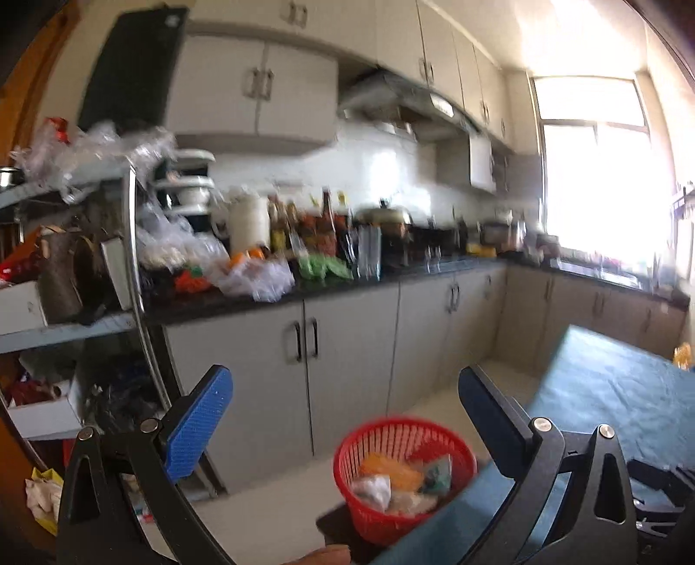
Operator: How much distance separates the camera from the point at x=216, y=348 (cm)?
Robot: About 62.5 cm from the camera.
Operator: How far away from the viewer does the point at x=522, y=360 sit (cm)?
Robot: It's 158.0 cm away.
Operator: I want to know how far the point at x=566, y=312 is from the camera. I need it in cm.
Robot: That's 129.0 cm.
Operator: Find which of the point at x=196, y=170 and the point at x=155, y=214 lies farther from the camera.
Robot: The point at x=196, y=170, by depth.
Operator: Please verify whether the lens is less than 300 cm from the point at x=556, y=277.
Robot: yes
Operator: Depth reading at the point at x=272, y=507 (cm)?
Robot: The point at x=272, y=507 sits about 71.1 cm away.
